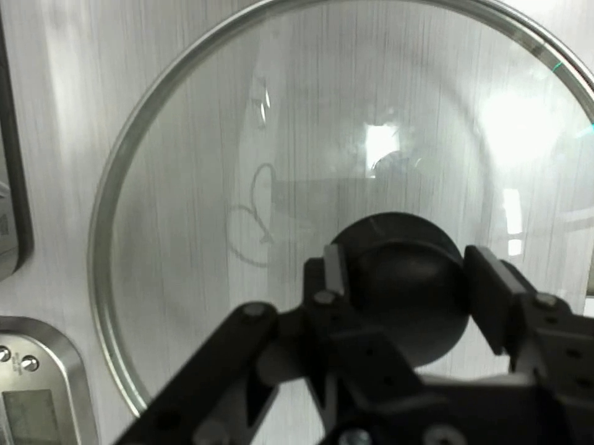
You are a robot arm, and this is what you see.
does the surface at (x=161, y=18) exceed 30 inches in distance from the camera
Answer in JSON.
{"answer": false}
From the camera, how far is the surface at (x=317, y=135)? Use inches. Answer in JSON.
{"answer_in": 13}
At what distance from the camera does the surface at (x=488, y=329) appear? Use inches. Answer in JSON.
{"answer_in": 6}
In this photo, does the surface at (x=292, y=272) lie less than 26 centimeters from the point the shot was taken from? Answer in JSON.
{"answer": false}
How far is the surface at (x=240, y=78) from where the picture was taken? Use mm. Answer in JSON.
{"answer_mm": 319}
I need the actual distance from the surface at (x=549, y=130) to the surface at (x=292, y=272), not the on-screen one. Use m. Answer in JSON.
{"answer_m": 0.21}
